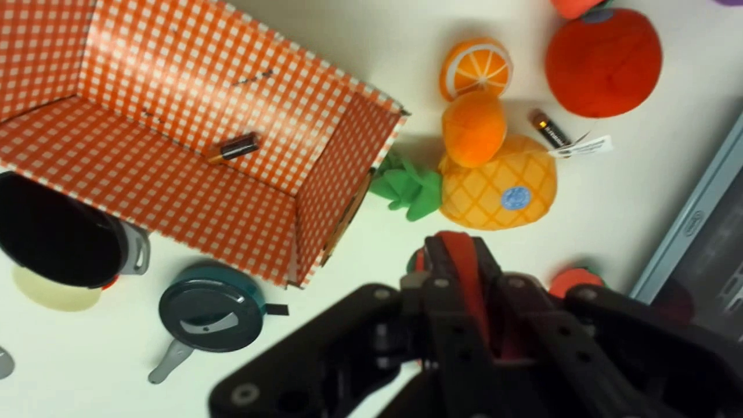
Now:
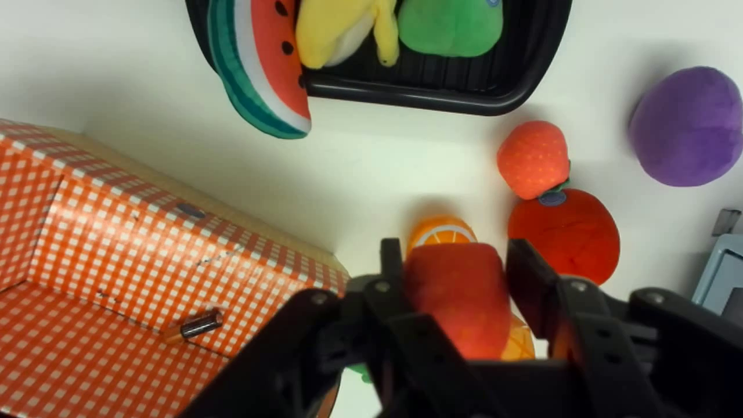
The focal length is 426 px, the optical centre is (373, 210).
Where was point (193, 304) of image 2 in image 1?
[231, 127]
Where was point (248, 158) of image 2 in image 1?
out of view
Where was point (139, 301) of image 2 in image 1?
[181, 122]
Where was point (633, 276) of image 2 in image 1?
[668, 119]
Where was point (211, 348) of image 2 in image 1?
[248, 173]
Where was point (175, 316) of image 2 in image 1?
[215, 139]
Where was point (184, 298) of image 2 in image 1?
[223, 120]
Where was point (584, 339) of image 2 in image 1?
on the gripper
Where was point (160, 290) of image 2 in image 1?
[200, 112]
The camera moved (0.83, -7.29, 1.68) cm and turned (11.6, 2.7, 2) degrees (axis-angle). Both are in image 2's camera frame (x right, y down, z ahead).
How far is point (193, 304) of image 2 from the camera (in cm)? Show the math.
Same point in image 1: (231, 127)
Lens distortion: small
Without the rotation = (231, 127) rotated by (-11.6, -2.7, -2) degrees = (210, 219)
Disparity in y = 219 - 304 = -85 px
Pixels from centre = 219 - 210 = 9 px
Depth = (focal length × move down - pixels from centre × move ahead) / disparity = (426 × (-7.29) - 9 × 1.68) / (-85) = (-3105.54 - 15.12) / (-85) = -3120.66 / (-85) = 36.7 cm
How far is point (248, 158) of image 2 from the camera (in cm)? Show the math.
Same point in image 1: out of view, so can't triangulate
Estimated depth ≈ 33.8 cm
